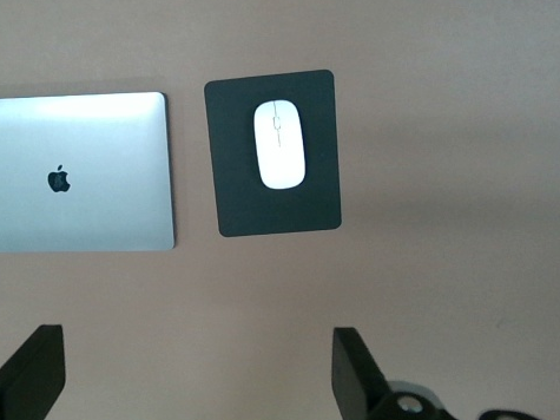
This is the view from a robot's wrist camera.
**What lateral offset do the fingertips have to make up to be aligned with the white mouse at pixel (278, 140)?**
Roughly 0.075 metres to the right.

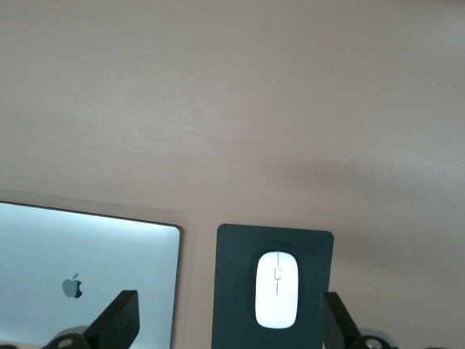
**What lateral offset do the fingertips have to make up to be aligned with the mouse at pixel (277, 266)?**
Roughly 0.049 metres to the right.

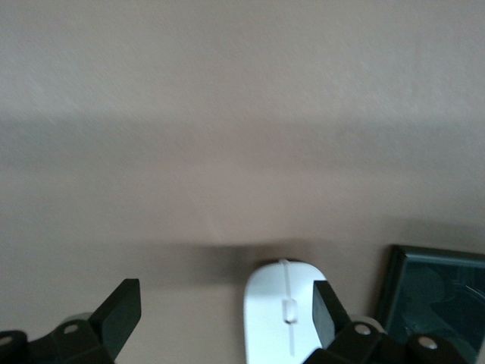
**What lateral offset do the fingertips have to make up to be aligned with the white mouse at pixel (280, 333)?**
Roughly 0.033 metres to the right.

